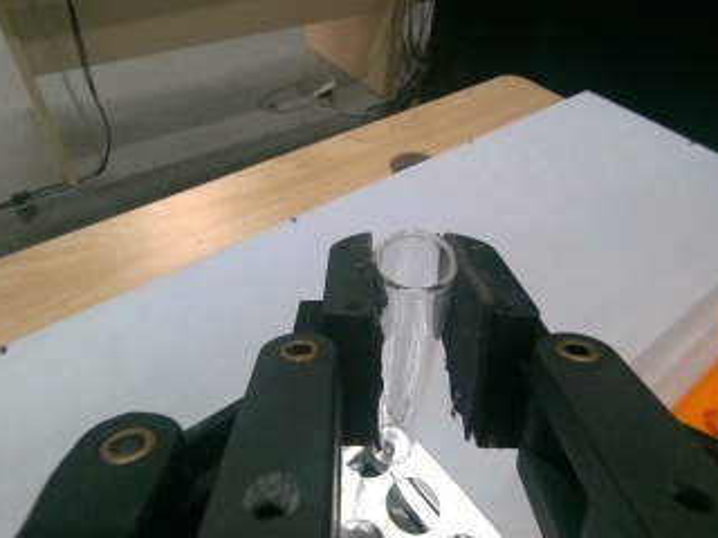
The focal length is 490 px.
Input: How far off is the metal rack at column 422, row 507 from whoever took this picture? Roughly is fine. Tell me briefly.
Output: Maybe 0.16 m.
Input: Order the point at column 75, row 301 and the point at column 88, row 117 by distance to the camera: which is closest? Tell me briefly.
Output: The point at column 75, row 301 is nearer the lens.
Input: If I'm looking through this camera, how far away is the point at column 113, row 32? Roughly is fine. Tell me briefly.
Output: Maybe 1.27 m.
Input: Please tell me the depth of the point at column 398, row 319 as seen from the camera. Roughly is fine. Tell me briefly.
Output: Close to 0.09 m.
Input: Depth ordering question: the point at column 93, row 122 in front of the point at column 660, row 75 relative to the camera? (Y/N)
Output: N
